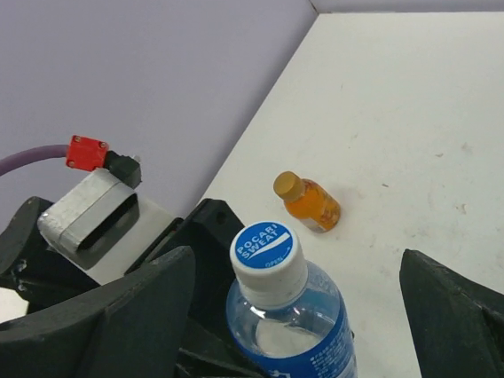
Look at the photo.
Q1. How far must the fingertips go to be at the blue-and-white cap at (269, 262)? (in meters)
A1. 0.012 meters

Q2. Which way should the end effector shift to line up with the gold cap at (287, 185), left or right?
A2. left

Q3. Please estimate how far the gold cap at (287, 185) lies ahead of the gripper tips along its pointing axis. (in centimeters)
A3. 29.8 centimeters

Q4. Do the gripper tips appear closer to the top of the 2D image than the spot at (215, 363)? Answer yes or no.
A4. yes

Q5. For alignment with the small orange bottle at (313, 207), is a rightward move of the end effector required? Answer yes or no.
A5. yes

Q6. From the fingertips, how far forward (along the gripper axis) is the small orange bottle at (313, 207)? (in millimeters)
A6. 288 millimeters

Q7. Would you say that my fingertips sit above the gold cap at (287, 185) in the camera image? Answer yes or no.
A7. no

